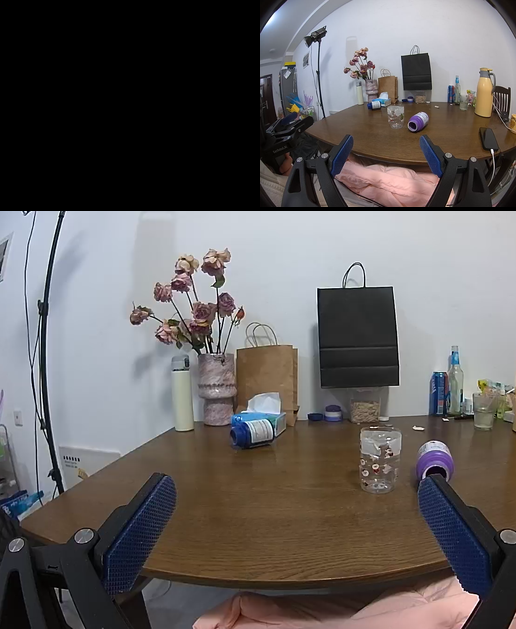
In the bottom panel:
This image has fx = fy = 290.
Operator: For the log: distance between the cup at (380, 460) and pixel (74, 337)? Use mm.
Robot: 1309 mm.
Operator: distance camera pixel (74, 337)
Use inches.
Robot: 42.7 in.
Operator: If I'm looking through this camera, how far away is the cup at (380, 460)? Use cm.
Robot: 38.6 cm.
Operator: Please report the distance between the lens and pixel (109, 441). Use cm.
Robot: 115.0 cm.
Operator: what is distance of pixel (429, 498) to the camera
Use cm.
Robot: 9.4 cm.
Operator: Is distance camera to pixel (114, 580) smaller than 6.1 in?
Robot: Yes.
